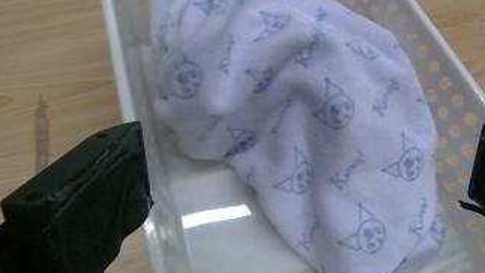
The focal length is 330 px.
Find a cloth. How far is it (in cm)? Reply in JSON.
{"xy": [292, 101], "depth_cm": 20.7}
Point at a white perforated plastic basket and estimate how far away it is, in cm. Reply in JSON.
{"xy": [224, 261], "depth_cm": 21.2}
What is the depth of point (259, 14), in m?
0.218
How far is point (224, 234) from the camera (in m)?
0.220
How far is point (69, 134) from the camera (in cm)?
24.0
